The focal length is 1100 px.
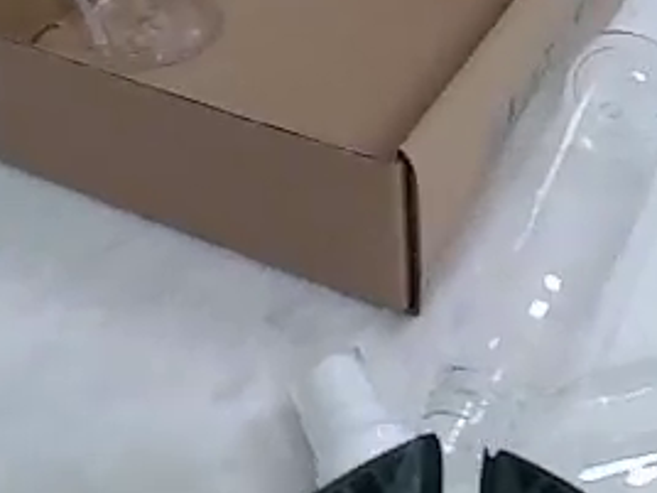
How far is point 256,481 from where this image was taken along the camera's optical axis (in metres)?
0.242

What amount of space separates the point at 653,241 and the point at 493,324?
49mm

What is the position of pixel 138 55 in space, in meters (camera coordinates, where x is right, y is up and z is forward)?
(-0.053, 0.054, 0.334)

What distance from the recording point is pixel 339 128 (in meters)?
0.307

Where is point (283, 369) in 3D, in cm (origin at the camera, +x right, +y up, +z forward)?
(-1.0, -2.9, 26.1)

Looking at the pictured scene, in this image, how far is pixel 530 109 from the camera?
0.916ft

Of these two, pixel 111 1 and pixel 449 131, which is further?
pixel 111 1

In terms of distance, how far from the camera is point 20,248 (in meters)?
0.295

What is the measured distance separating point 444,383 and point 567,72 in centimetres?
10.1

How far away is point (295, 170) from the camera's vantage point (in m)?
0.244

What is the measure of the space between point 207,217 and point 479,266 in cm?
6.7

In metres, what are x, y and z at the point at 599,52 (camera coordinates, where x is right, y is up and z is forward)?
(0.078, 0.056, 0.315)

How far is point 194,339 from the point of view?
0.886 ft

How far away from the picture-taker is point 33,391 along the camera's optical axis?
265 millimetres

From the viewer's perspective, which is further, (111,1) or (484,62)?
(111,1)

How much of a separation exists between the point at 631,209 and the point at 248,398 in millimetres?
109

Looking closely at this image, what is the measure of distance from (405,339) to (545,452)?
0.045 m

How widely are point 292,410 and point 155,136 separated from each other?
2.74 inches

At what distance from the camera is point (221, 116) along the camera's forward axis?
0.243m

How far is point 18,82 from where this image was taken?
0.278 metres

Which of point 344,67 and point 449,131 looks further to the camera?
point 344,67
